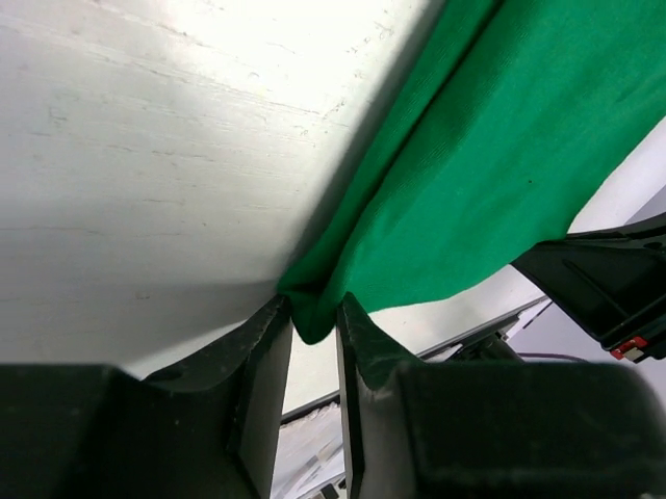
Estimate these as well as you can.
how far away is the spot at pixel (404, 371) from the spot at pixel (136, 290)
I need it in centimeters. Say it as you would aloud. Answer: Nine centimetres.
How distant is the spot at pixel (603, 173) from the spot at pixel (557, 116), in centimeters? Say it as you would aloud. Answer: Eleven centimetres.
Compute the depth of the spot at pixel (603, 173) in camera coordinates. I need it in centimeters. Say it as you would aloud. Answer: Twenty-four centimetres.
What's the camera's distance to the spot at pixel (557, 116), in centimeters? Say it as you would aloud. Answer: Sixteen centimetres.
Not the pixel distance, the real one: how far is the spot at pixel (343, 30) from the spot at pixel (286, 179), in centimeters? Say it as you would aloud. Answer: Four centimetres.
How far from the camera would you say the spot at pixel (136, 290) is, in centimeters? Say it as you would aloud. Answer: Ten centimetres.
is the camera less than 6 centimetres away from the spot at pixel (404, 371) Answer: Yes.
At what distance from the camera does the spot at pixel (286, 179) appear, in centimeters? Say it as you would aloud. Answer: Eleven centimetres.
